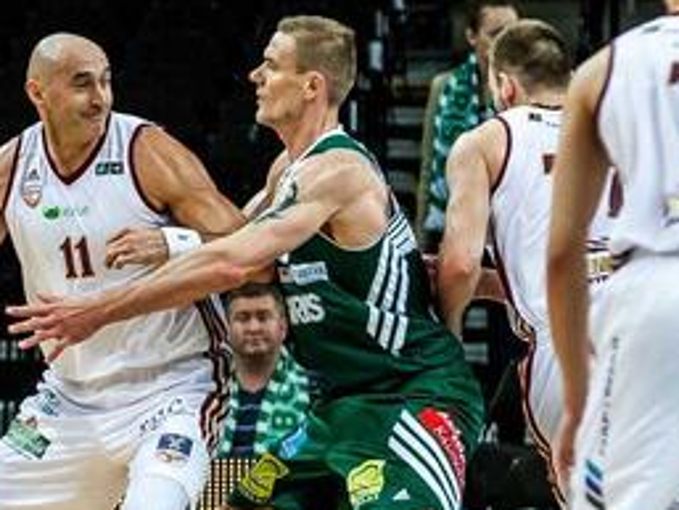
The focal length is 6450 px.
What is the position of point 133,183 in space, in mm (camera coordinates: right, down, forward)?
(-539, -187, 16861)

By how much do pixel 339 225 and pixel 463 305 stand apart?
381mm

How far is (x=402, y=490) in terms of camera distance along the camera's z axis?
16.2 metres

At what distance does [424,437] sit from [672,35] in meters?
5.23

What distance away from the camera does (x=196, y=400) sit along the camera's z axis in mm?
16863

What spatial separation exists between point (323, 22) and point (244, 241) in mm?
1008

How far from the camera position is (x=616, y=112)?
11.3m

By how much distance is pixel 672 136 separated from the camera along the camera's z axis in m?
11.2

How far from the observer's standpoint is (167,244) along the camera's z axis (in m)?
16.3

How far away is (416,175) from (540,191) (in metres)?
14.4

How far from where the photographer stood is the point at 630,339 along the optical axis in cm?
1110

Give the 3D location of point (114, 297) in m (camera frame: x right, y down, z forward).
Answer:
(-0.55, 0.10, 15.91)

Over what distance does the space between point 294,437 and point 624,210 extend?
18.3 ft

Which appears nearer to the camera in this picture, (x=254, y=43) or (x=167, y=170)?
(x=167, y=170)

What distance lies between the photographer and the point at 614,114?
11.3m

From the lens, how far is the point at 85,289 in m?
16.9

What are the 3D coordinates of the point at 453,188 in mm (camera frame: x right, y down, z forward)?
(291, -169, 16562)

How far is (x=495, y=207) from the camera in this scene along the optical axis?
55.2ft

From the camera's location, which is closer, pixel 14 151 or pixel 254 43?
pixel 14 151

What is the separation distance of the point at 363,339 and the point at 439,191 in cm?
693
